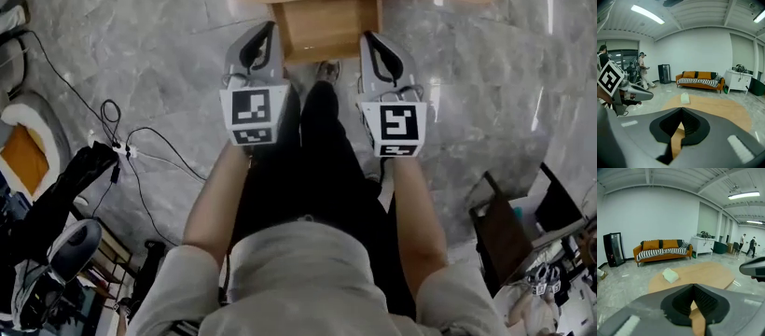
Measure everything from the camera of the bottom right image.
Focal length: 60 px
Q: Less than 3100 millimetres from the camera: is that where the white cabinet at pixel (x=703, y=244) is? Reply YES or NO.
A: YES
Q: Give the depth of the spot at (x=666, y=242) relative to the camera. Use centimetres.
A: 195.4
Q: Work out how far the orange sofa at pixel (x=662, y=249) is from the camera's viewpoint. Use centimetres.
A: 173.0
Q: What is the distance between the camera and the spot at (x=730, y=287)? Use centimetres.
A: 71.6
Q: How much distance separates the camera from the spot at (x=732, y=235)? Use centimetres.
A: 313.7
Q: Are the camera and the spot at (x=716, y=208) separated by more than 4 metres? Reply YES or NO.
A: NO
